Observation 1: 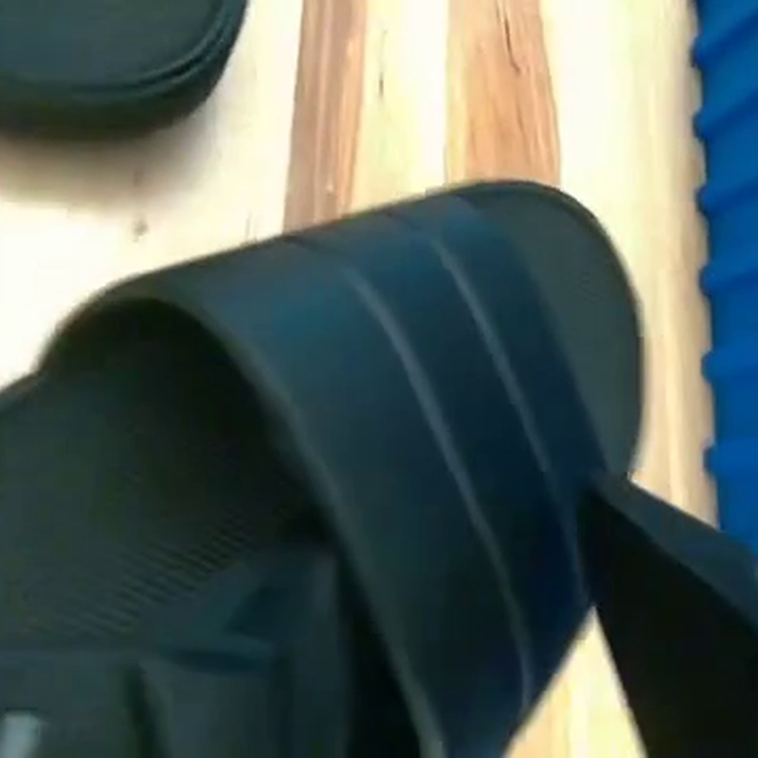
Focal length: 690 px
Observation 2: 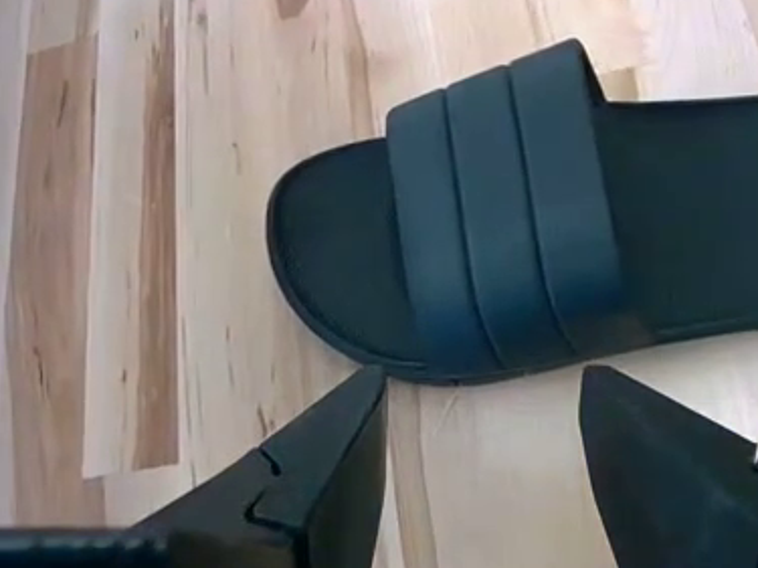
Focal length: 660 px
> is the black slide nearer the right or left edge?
right
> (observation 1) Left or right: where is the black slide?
left
